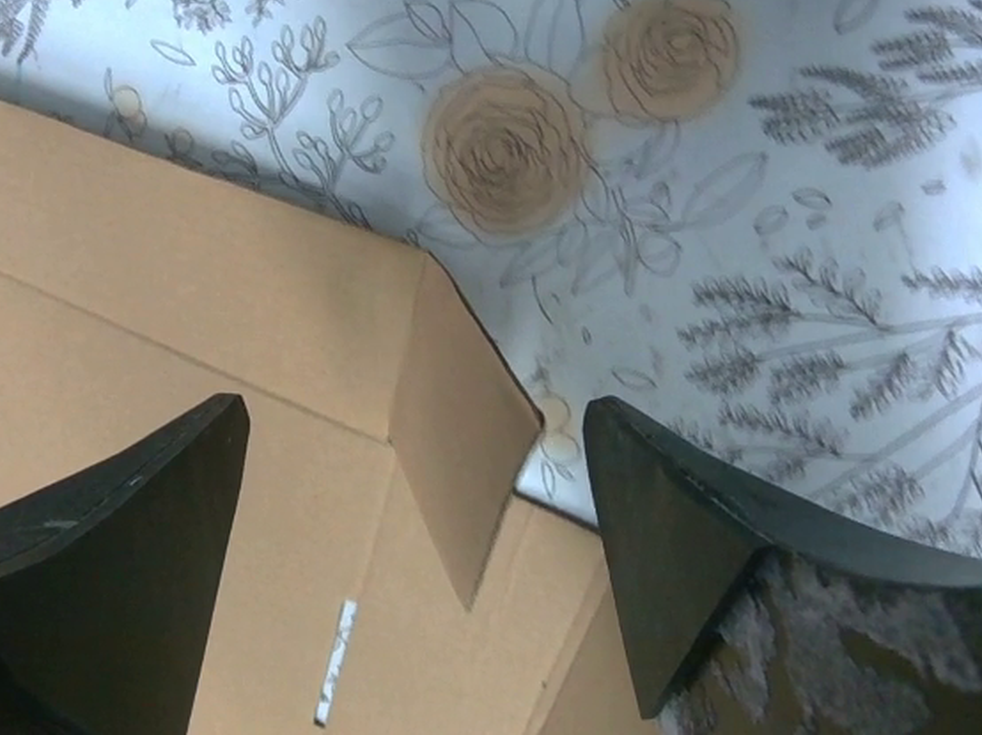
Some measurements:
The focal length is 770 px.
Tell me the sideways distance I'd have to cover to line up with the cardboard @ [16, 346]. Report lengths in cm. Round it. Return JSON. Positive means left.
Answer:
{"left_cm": 14}
